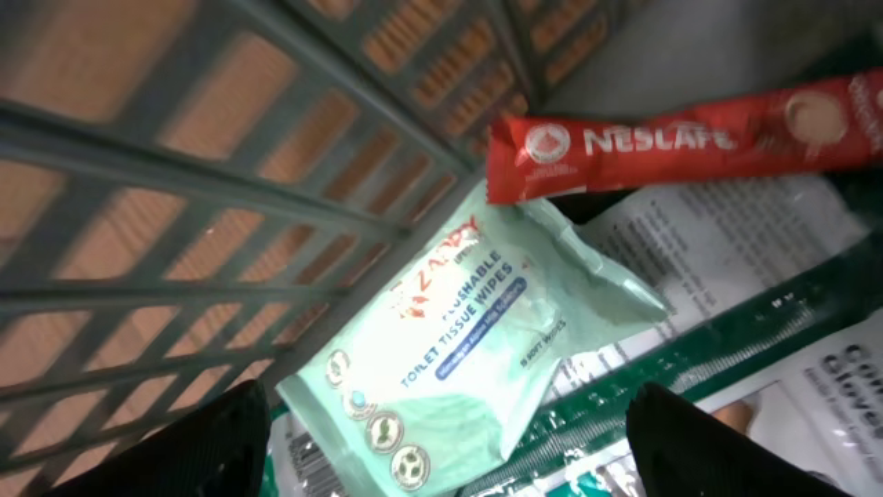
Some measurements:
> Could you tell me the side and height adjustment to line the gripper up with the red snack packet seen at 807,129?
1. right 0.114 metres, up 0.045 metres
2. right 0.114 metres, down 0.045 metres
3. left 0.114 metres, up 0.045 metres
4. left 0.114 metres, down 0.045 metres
1.
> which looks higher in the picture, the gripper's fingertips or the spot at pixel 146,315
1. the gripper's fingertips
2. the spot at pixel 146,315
2.
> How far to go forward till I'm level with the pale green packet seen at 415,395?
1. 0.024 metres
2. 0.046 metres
2.
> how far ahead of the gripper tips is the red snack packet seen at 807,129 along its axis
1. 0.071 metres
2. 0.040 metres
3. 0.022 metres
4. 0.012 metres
1.
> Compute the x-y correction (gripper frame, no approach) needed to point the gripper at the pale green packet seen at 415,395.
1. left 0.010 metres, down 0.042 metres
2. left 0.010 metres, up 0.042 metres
1.
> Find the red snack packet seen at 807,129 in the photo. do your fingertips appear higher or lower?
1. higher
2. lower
2.
